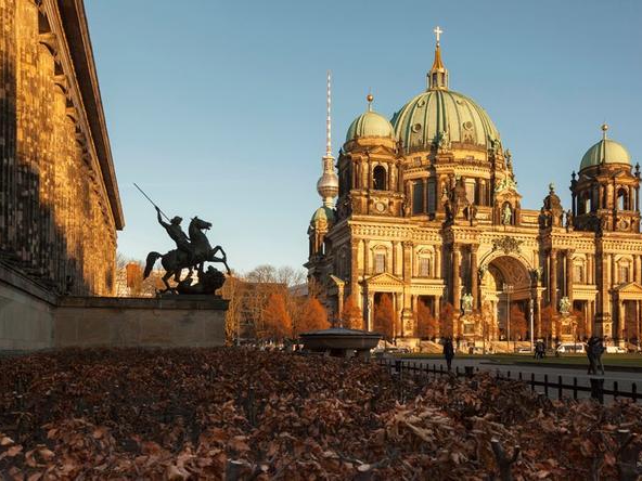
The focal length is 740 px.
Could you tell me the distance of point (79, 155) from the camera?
3864 cm

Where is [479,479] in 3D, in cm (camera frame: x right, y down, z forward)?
(98, 147, 454)

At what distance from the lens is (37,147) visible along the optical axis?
23705mm

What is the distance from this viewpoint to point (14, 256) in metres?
17.8

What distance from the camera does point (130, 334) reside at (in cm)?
2735

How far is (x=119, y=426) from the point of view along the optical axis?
8590mm

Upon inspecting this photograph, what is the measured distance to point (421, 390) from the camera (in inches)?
466

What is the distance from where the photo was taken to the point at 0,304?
1533 centimetres

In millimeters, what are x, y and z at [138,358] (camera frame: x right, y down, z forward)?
(-4168, 2684, 16838)

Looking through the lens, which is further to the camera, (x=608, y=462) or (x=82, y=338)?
(x=82, y=338)

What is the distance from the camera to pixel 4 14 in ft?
59.8

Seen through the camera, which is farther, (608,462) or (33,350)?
(33,350)

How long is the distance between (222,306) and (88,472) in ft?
80.8

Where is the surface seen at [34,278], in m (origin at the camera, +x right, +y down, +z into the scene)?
(-8.12, 1.09, 20.89)

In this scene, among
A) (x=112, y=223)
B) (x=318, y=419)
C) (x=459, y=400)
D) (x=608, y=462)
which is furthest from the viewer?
(x=112, y=223)

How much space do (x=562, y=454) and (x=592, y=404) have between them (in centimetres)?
224

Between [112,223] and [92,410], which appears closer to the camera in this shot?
[92,410]

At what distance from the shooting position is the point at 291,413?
7.12 m

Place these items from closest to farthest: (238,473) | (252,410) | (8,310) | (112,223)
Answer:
(238,473) < (252,410) < (8,310) < (112,223)

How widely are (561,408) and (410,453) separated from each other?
3446 millimetres

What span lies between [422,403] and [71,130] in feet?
92.6

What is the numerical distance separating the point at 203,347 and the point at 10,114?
11255 millimetres

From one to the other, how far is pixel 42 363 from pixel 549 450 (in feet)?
33.5
